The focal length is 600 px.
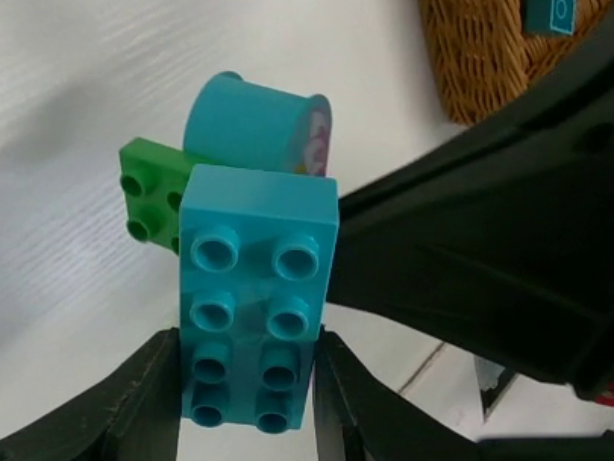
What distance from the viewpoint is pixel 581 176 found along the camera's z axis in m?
0.130

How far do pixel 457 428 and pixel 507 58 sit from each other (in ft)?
1.079

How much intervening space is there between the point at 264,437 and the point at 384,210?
0.255m

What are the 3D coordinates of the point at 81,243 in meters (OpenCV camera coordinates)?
(-0.098, 0.006, 0.253)

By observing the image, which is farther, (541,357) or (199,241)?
(541,357)

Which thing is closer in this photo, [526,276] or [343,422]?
[343,422]

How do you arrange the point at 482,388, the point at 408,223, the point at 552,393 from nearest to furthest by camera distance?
the point at 408,223
the point at 482,388
the point at 552,393

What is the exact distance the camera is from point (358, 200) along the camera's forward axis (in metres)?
0.163

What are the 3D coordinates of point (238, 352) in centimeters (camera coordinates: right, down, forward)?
(-1.5, 2.8, 13.2)

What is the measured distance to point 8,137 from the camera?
22.4 cm

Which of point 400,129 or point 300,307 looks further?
point 400,129

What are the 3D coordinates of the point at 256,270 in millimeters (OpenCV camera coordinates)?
(-10, 8, 121)

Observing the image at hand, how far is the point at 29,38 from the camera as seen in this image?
0.223 meters

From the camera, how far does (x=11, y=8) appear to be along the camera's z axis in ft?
0.711

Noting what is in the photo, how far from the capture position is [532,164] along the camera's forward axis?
0.443 feet

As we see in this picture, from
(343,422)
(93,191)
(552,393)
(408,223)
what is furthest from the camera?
(552,393)

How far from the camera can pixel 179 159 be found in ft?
0.542

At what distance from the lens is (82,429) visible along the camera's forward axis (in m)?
0.081

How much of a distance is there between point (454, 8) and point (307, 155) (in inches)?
9.46

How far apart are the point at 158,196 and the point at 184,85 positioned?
121 mm

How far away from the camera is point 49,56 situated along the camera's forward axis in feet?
0.753

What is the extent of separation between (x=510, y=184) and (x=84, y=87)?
179mm

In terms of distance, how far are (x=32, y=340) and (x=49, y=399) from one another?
31 mm
